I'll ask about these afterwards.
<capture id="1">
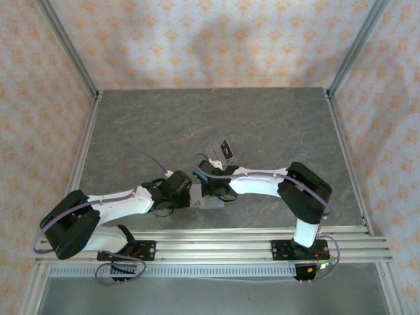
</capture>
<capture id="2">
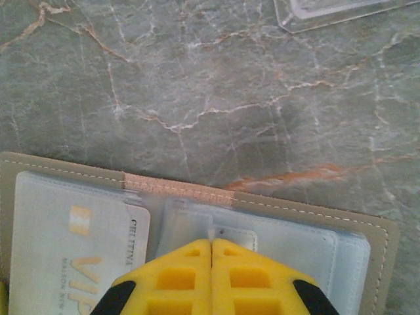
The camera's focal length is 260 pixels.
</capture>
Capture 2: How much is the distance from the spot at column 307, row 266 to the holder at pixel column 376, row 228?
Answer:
about 1.1 in
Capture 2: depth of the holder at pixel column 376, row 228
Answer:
about 3.6 in
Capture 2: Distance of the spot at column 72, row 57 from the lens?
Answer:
about 4.2 in
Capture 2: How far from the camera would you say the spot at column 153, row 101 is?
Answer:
about 4.0 in
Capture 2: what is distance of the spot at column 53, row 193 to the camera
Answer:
about 3.8 in
